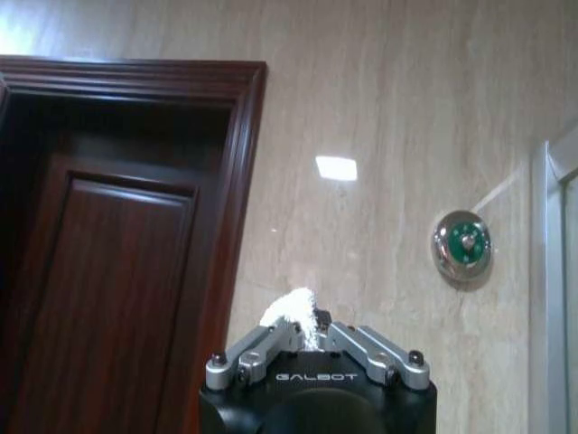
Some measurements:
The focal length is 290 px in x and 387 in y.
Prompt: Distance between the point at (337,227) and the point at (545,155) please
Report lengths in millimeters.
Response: 342 millimeters

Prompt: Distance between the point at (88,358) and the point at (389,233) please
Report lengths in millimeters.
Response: 765 millimeters

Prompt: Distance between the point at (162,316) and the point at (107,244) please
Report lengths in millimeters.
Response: 228 millimeters

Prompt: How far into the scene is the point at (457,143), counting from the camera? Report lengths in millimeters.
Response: 532 millimeters

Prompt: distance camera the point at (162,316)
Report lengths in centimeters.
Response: 71.6 centimeters

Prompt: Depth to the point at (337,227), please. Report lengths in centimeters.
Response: 55.3 centimeters

